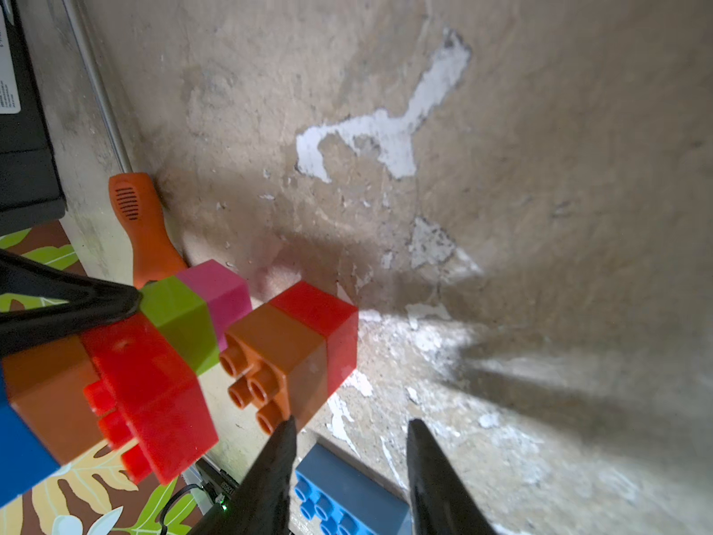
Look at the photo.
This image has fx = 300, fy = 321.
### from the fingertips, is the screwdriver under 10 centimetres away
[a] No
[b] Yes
a

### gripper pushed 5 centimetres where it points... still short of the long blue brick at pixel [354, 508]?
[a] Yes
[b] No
b

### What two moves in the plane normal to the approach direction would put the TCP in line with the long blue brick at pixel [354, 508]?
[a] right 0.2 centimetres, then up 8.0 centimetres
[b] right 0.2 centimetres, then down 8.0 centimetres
b

